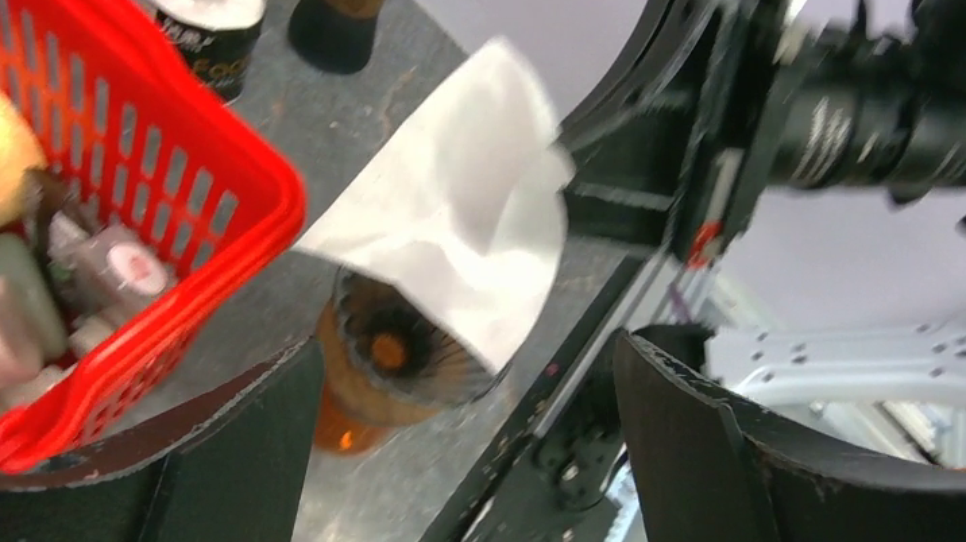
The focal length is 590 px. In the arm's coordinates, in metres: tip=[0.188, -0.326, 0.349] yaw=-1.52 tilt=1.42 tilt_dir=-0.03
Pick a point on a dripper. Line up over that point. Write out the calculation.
Dripper: at (401, 344)
Going straight down, the gripper lands at: (266, 518)
Offset right in the image ≈ 0.052 m
Offset up in the image ≈ 0.095 m
Image right, in the arm's axes = (cos(yaw), sin(yaw)) = (cos(-1.52), sin(-1.52)) = (0.051, -0.999)
Image up, in the arm's axes = (-sin(yaw), cos(yaw)) = (0.999, 0.051)
Move = offset right × image right + offset up × image up = 0.052 × (0.051, -0.999) + 0.095 × (0.999, 0.051) = (0.098, -0.047) m
Target = tip + move = (0.188, -0.326) + (0.098, -0.047) = (0.286, -0.373) m
Length of the move = √(0.098² + (-0.047)²) = 0.109 m
Lined up before moving (within 0.02 m)? 0.109 ≥ 0.02, so no
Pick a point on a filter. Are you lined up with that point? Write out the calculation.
Filter: at (453, 231)
Going straight down, the gripper lands at: (266, 518)
Offset right in the image ≈ 0.019 m
Offset up in the image ≈ 0.076 m
Image right, in the arm's axes = (cos(yaw), sin(yaw)) = (cos(-1.52), sin(-1.52)) = (0.051, -0.999)
Image up, in the arm's axes = (-sin(yaw), cos(yaw)) = (0.999, 0.051)
Move = offset right × image right + offset up × image up = 0.019 × (0.051, -0.999) + 0.076 × (0.999, 0.051) = (0.077, -0.015) m
Target = tip + move = (0.188, -0.326) + (0.077, -0.015) = (0.265, -0.341) m
Length of the move = √(0.077² + (-0.015)²) = 0.078 m
Lined up (within 0.02 m)? 0.078 ≥ 0.02, so no
